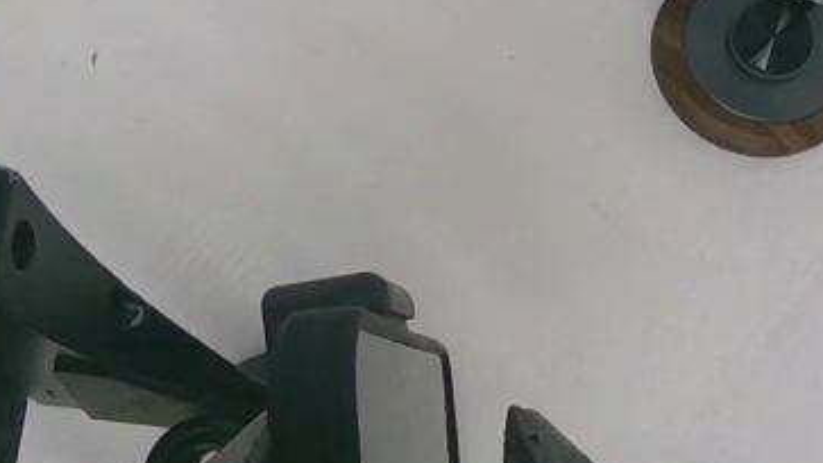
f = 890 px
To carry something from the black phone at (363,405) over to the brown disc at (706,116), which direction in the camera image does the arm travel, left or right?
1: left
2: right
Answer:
2
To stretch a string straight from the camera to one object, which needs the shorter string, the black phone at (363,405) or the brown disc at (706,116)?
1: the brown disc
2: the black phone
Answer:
2
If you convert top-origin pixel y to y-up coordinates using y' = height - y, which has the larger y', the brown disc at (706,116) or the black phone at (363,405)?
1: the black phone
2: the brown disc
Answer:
2
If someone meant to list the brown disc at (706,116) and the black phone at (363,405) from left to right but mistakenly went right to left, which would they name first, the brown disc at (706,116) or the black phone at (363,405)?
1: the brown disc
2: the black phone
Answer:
1
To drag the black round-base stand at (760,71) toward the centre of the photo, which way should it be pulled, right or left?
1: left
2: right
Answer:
1
